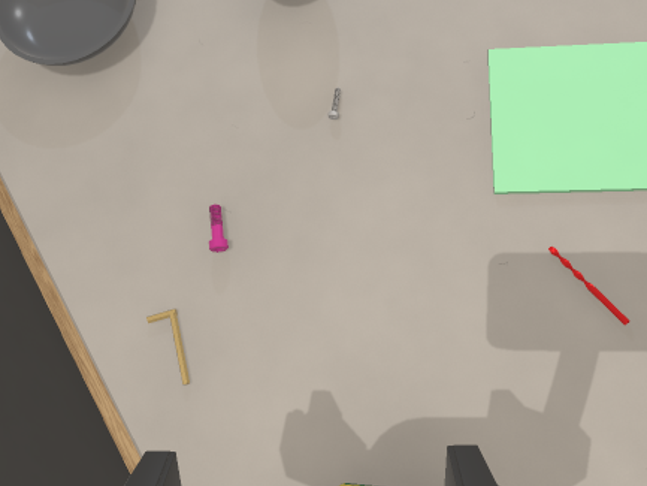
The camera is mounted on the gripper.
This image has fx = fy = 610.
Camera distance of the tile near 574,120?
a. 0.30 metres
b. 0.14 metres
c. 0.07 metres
a.

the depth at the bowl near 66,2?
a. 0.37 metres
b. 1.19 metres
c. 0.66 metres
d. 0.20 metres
a.

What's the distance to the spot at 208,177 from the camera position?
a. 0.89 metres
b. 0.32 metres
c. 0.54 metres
b.

